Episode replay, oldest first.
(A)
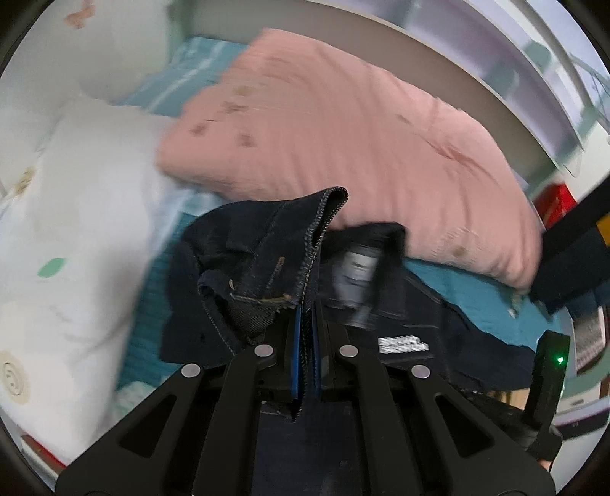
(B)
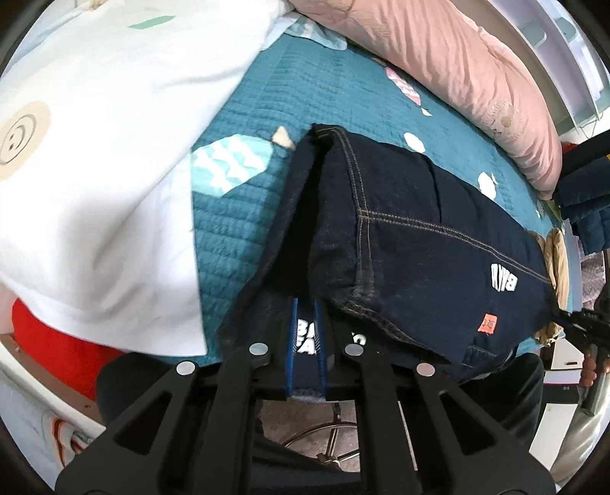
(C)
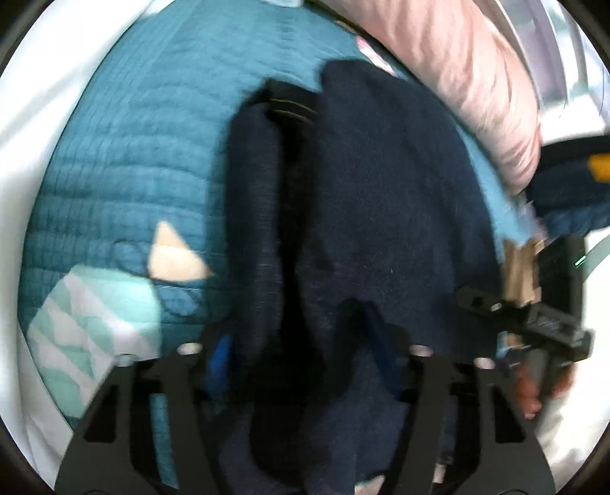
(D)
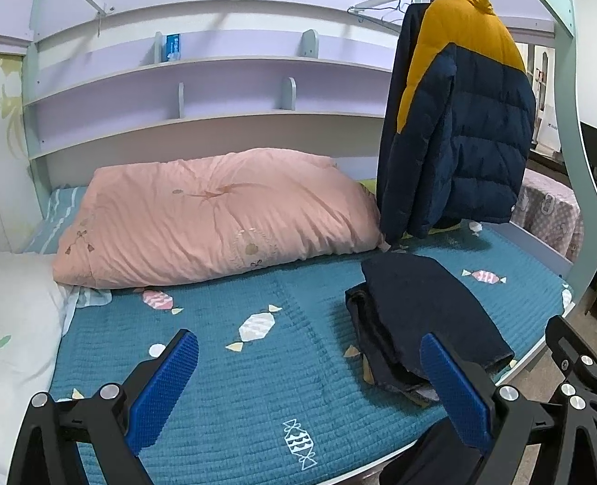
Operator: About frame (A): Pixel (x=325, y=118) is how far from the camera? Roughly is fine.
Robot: 0.34 meters.
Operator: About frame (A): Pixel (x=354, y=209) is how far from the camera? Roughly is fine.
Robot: 0.35 meters.
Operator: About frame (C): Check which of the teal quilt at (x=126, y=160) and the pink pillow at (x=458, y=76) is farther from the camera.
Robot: The pink pillow.
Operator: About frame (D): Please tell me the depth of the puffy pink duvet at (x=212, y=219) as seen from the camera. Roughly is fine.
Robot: 0.72 meters.
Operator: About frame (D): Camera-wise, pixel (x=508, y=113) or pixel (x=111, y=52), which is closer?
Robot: Pixel (x=508, y=113).
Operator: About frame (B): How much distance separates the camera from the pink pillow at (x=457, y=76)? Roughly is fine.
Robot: 0.33 meters.
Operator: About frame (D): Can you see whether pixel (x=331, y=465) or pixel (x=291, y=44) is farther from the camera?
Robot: Pixel (x=291, y=44).
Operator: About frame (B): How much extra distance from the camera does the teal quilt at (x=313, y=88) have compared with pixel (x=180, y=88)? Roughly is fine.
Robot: 0.08 meters.
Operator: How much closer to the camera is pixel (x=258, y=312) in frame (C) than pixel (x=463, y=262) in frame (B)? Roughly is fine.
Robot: 0.09 meters.
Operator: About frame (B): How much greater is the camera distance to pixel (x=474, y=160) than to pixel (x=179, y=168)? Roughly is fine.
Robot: 0.20 meters.
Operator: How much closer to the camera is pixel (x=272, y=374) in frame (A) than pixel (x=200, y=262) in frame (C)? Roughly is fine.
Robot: 0.05 meters.
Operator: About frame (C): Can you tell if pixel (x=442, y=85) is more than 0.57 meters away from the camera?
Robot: No.
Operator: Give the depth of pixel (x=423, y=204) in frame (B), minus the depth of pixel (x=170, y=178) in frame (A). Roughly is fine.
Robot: -0.16 meters.
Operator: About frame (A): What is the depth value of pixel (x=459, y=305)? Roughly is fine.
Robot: 0.47 meters.
